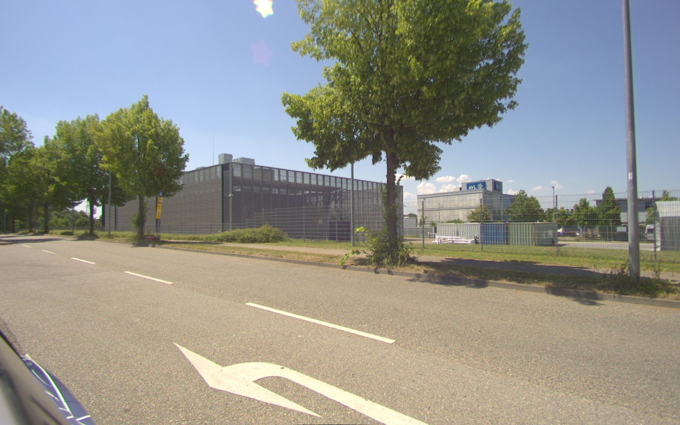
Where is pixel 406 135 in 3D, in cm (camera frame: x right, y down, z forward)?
(191, -197, 940)

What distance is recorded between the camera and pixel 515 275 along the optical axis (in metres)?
7.67

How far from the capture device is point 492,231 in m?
36.3

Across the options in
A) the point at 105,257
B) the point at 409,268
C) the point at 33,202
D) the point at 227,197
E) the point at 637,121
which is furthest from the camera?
the point at 33,202

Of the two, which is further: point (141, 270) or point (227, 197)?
point (227, 197)

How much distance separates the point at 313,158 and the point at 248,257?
14.4ft

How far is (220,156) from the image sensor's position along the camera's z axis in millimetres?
46391

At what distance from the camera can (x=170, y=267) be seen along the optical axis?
425 inches

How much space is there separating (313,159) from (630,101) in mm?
7373

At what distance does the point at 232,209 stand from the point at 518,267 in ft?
101

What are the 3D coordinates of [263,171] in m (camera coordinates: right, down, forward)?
(-7.87, -4.31, 39.15)

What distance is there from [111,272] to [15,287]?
7.33 ft

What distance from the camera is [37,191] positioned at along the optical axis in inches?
1548

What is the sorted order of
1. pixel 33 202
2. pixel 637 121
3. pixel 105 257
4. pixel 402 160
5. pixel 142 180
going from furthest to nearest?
pixel 33 202, pixel 142 180, pixel 105 257, pixel 402 160, pixel 637 121

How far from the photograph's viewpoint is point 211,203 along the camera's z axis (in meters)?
38.2

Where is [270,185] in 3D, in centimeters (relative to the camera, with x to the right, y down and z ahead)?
(-721, -281, 3976)

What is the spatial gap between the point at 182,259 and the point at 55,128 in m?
23.6

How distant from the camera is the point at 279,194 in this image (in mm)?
40677

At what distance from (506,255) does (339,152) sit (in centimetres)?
658

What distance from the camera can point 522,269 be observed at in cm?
905

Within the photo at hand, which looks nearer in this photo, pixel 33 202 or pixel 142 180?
pixel 142 180

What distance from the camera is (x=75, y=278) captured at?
9.12m

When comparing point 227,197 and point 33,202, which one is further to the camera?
point 33,202
